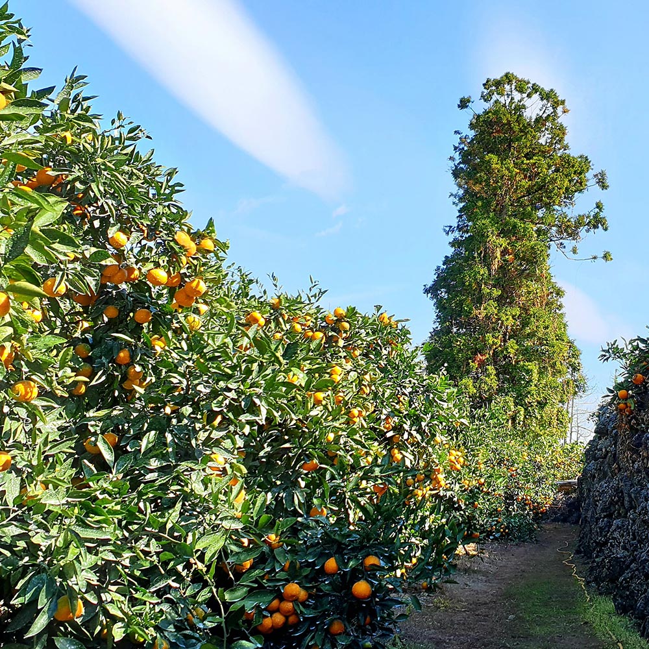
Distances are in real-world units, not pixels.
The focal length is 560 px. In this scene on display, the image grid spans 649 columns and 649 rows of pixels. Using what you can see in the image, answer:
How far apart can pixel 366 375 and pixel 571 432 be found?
17924 mm

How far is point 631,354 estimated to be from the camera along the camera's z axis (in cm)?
480

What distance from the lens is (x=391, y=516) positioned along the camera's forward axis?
216 centimetres

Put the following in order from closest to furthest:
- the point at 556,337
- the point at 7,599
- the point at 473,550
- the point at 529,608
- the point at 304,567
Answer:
the point at 7,599, the point at 304,567, the point at 529,608, the point at 473,550, the point at 556,337

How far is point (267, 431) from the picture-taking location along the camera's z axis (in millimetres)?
2271

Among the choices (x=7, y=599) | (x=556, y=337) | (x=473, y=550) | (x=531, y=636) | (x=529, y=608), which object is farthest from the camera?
(x=556, y=337)

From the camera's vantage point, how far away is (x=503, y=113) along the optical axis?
1555 centimetres

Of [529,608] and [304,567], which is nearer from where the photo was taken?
[304,567]

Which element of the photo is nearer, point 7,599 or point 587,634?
point 7,599

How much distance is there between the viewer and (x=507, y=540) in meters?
8.59

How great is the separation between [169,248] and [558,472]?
11143mm

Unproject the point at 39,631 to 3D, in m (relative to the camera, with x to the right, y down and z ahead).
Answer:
(-0.73, 0.79, 1.44)

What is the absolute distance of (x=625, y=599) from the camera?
4.58 meters

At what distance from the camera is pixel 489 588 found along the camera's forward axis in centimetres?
578

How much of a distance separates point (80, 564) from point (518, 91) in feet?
56.9

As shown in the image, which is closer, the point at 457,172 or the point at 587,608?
the point at 587,608

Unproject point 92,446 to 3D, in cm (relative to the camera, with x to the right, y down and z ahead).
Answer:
(-76, 40, 185)

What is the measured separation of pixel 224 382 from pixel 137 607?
76cm

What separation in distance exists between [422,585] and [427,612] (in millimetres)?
2827

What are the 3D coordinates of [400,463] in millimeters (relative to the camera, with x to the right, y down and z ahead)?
(438, 800, 3230)

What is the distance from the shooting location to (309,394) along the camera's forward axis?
2.47m

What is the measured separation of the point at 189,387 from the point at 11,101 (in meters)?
1.03

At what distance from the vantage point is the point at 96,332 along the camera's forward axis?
1951 mm
